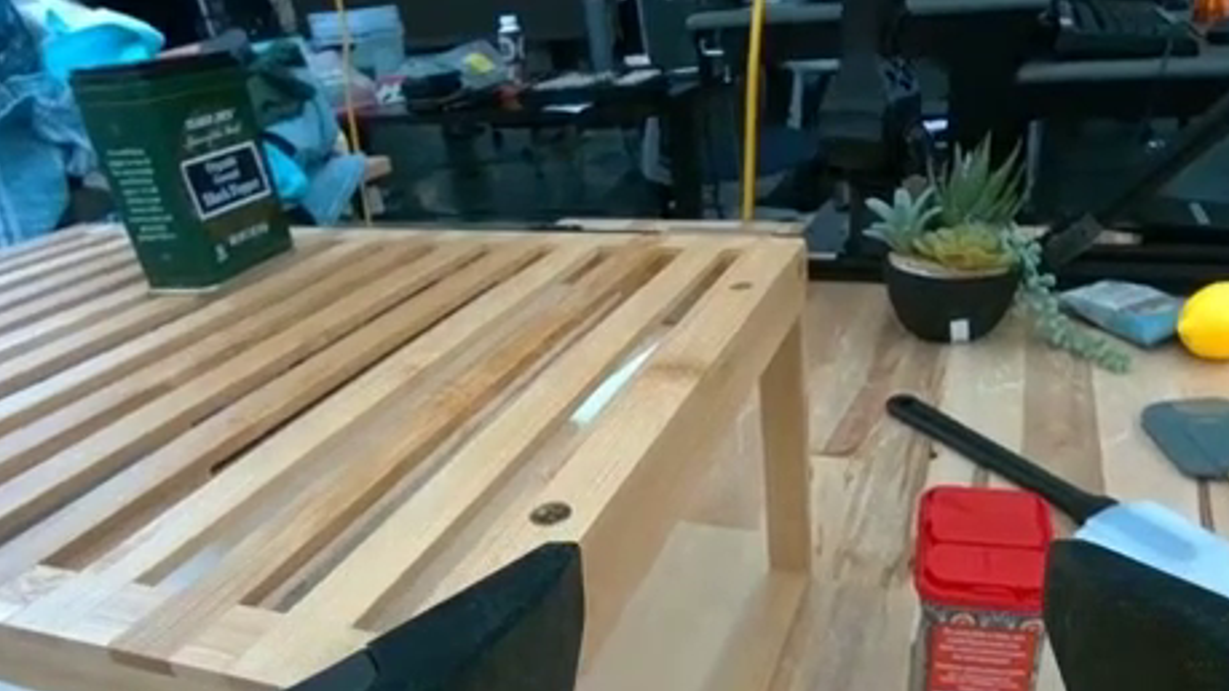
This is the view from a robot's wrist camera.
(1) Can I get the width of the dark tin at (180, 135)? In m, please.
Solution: It's about 0.057 m across.
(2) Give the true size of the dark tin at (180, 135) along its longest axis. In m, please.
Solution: Around 0.081 m long.
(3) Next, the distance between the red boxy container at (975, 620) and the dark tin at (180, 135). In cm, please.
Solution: Looks like 33.3 cm.
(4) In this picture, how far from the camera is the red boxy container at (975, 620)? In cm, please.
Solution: Close to 29.0 cm.
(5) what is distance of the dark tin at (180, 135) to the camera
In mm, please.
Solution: Somewhere near 316 mm.
